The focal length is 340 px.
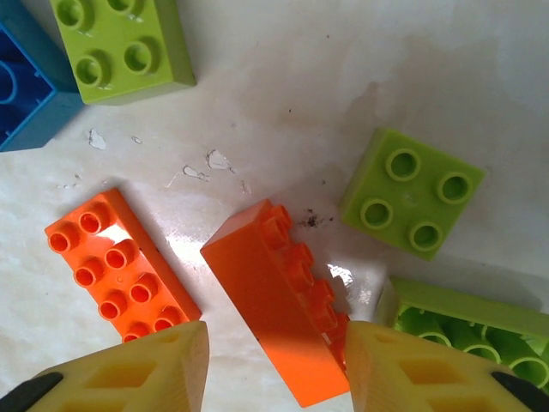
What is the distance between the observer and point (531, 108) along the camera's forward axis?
107 mm

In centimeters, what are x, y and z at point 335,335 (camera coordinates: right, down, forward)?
(2.1, 4.3, 11.5)

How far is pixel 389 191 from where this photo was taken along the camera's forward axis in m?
0.100

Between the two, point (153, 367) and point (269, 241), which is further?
point (269, 241)

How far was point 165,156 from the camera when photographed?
12.6 centimetres

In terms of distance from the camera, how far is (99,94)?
10.4 centimetres

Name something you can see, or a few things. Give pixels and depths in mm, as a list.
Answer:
- green brick (412, 193): 99 mm
- tilted orange brick (274, 318): 103 mm

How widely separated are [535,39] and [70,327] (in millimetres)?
209

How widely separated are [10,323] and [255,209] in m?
0.135

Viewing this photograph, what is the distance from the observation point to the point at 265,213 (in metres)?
0.111

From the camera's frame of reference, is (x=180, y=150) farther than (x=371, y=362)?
Yes

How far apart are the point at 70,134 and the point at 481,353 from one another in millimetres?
166

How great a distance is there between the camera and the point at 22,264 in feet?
0.482

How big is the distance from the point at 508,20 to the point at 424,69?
0.027 m

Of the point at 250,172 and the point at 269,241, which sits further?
the point at 250,172

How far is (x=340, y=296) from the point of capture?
0.133 m

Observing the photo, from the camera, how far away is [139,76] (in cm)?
10.0

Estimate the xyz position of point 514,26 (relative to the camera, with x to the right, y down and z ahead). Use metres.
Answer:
(0.073, -0.056, 0.102)
